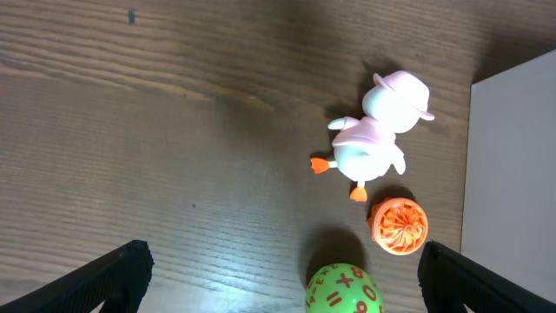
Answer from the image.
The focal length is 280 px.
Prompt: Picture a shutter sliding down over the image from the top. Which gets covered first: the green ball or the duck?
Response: the duck

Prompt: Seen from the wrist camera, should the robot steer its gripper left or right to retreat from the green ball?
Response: left

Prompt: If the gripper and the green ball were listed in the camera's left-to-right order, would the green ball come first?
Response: no

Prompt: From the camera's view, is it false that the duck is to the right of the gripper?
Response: no

